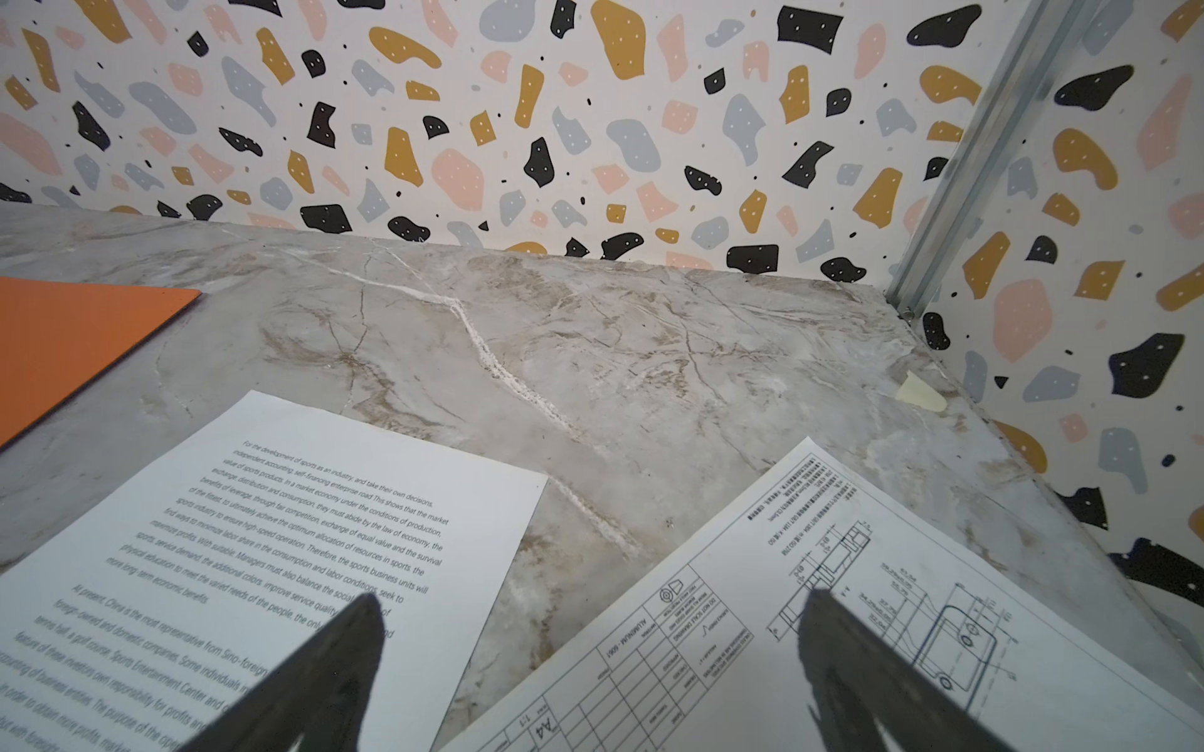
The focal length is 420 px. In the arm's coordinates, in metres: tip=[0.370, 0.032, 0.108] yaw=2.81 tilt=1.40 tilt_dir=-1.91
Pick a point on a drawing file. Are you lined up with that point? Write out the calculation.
Drawing file: at (679, 672)
Spot straight below the gripper: (574, 750)
Offset right in the picture ≈ 0.042 m
Offset up in the picture ≈ 0.024 m
Picture right, in the arm's axes = (cos(yaw), sin(yaw)) = (cos(2.81), sin(2.81)) = (-0.946, 0.326)
Picture up, in the arm's axes = (-sin(yaw), cos(yaw)) = (-0.326, -0.946)
Move = offset right × picture right + offset up × picture up = 0.042 × (-0.946, 0.326) + 0.024 × (-0.326, -0.946) = (-0.048, -0.009) m
New position = tip + move = (0.370, 0.032) + (-0.048, -0.009) = (0.322, 0.023) m
Distance to move = √((-0.048)² + (-0.009)²) = 0.049 m
Lined up (within 0.02 m)? 0.049 ≥ 0.02, so no
